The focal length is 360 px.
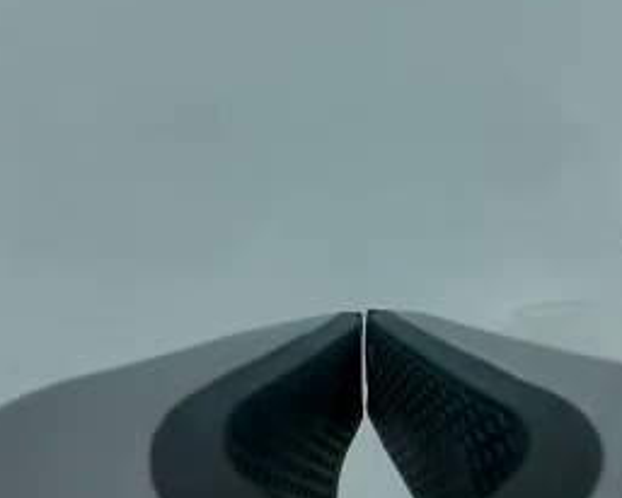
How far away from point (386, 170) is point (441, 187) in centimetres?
8.8

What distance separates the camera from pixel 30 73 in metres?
0.44

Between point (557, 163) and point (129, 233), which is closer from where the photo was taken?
point (129, 233)

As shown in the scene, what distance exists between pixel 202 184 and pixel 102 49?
0.850 feet

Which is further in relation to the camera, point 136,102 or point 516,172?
point 516,172

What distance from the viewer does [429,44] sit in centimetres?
50.8

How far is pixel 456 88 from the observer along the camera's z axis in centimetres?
51.2

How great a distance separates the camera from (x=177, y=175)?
0.46 meters

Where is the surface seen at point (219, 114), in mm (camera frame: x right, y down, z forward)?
(-129, -175, 470)

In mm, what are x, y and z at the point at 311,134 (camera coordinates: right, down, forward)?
(-2, -155, 484)

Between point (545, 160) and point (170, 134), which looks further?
point (545, 160)

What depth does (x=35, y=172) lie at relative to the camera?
0.44m

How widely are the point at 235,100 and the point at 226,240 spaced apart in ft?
0.62

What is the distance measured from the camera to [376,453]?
478 millimetres

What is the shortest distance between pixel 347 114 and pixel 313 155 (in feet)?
0.26

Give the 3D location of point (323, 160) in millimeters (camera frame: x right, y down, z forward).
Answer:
(15, -117, 485)

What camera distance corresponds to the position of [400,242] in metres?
0.49

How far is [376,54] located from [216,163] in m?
0.29

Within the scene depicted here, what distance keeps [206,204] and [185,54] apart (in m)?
0.22

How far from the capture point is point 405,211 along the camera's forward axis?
1.627 ft

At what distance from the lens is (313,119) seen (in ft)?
1.59
